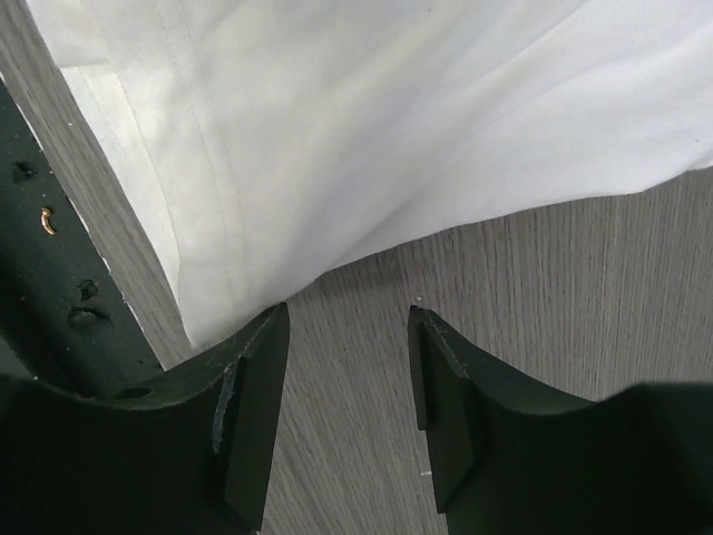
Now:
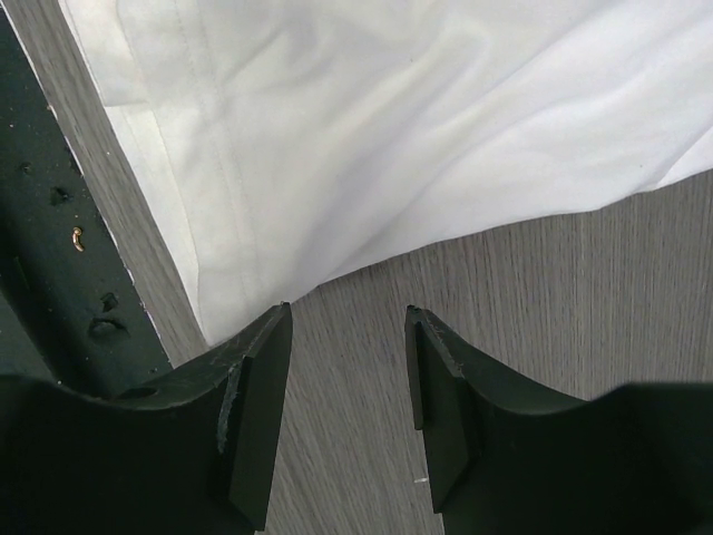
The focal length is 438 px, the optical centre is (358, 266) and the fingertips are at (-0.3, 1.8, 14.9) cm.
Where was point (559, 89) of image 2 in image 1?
[607, 47]
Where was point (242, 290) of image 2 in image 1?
[229, 285]
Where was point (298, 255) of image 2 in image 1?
[293, 246]
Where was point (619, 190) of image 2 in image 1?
[670, 168]
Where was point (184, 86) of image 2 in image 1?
[153, 42]
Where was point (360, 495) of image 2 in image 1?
[363, 488]
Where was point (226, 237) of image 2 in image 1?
[211, 224]
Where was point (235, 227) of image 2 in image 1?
[220, 212]
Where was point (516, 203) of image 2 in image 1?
[547, 184]
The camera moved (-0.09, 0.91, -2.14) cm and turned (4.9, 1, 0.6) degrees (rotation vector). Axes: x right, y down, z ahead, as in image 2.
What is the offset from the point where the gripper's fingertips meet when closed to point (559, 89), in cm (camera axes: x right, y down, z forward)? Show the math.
In image 1: (607, 47)
Lens distortion: small
With the camera's turn undone = (607, 47) rotated by (-4.9, -1, -0.6) degrees = (586, 91)
Parallax in x = 586 - 559 = 27 px
Pixels from centre = 586 - 358 = 228 px
Depth = (focal length * move right - pixels from centre * move ahead) / parallax = (438 * (-0.09) - 228 * (-2.14)) / 27 = (-39.42 - (-487.92)) / 27 = 448.5 / 27 = 16.6 cm
Right of the camera = (x - centre x) * depth / focal length = (559 - 358) * 16.6 / 438 = 7.6 cm
Down from the camera = (y - centre y) * depth / focal length = (89 - 266) * 16.6 / 438 = -6.7 cm
From the fingertips = (right, down, depth) - fingertips = (7.6, -6.7, 16.6) - (-0.3, 1.8, 14.9) = (7.9, -8.5, 1.7) cm
If I closed now, would that point be between the fingertips? no
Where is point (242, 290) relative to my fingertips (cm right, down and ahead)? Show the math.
In image 1: (229, 285)
Lens distortion: small
With the camera's turn undone = (229, 285) rotated by (-4.9, -1, -0.6) degrees = (220, 324)
Parallax in y = 324 - 290 = 34 px
Pixels from centre = 324 - 266 = 58 px
Depth = (focal length * move down - pixels from centre * move ahead) / parallax = (438 * 0.91 - 58 * (-2.14)) / 34 = (398.58 - (-124.12)) / 34 = 522.7 / 34 = 15.4 cm
Right of the camera = (x - centre x) * depth / focal length = (242 - 358) * 15.4 / 438 = -4.1 cm
Down from the camera = (y - centre y) * depth / focal length = (290 - 266) * 15.4 / 438 = 0.8 cm
From the fingertips = (right, down, depth) - fingertips = (-4.1, 0.8, 15.4) - (-0.3, 1.8, 14.9) = (-3.8, -1.0, 0.5) cm
If I closed now, would that point be between the fingertips? maybe
